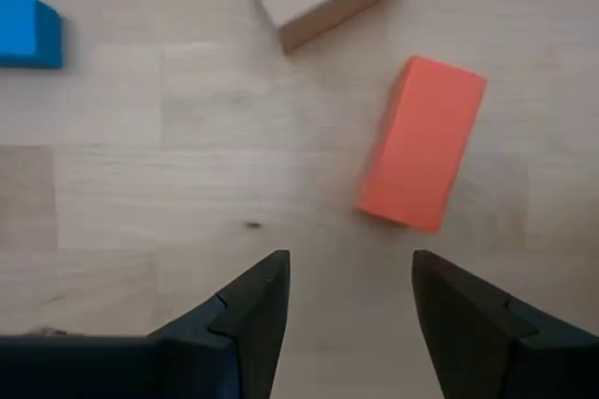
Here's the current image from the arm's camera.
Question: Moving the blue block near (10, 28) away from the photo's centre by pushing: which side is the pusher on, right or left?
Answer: right

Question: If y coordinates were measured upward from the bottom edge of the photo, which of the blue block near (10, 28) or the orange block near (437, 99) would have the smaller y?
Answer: the orange block

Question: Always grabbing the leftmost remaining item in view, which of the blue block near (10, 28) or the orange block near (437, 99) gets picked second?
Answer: the orange block

